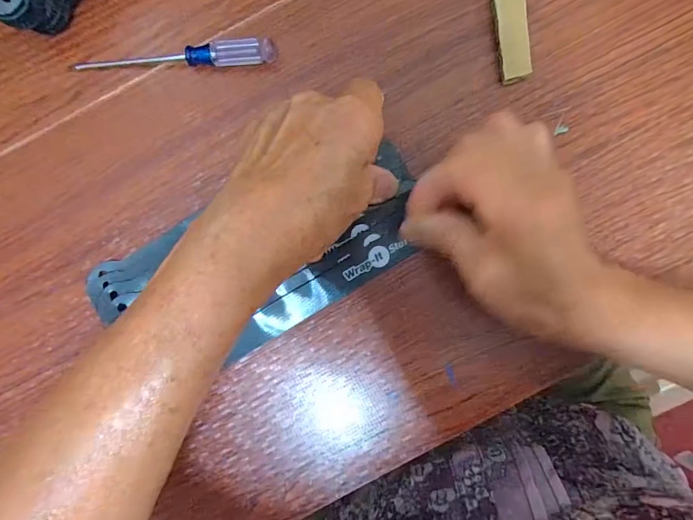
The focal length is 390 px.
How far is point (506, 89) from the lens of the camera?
24.1 centimetres

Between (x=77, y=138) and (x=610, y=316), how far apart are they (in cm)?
31.1

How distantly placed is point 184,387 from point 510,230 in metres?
0.148

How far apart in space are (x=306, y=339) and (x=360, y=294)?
1.73 inches

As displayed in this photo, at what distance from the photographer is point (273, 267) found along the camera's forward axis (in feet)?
0.502

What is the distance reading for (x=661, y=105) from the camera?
0.807 feet

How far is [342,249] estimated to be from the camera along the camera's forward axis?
23.6 cm

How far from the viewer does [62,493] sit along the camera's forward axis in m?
0.130

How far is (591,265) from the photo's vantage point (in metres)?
0.189

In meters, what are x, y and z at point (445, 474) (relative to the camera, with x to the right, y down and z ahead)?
(0.066, 0.142, 0.259)

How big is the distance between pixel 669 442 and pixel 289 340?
1.781 feet

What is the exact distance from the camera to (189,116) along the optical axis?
242 mm

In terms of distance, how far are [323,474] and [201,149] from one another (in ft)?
0.708

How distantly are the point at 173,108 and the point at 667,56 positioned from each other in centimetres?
31.1

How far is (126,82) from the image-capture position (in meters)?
0.241

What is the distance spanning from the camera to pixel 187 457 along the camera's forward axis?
238 millimetres

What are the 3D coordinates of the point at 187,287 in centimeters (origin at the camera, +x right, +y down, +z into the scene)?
(-5.9, 1.0, 14.3)

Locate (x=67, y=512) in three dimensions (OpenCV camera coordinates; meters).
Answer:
(-0.094, 0.085, 0.129)
